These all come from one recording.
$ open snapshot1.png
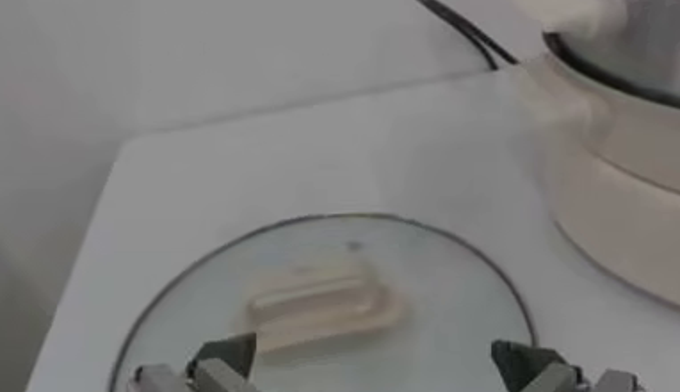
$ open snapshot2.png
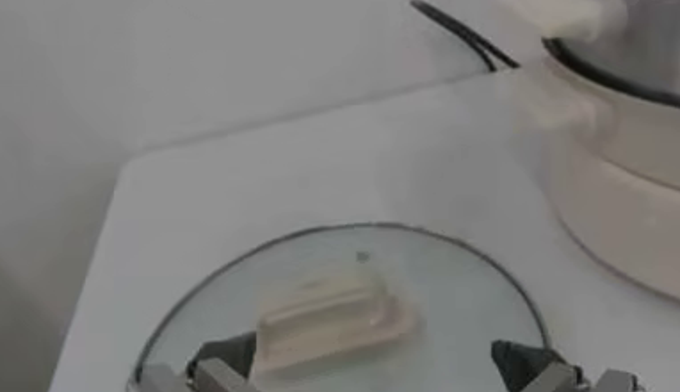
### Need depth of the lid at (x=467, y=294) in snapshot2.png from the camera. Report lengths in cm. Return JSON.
{"estimate_cm": 40.1}

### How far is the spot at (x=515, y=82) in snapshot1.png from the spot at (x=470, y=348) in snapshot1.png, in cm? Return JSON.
{"estimate_cm": 17.3}

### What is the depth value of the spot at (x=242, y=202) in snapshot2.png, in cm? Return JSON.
{"estimate_cm": 54.5}

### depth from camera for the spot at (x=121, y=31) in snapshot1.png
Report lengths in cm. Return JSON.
{"estimate_cm": 59.6}

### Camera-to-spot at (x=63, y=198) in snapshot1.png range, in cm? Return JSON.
{"estimate_cm": 67.7}

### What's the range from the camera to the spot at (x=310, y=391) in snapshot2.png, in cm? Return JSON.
{"estimate_cm": 35.5}

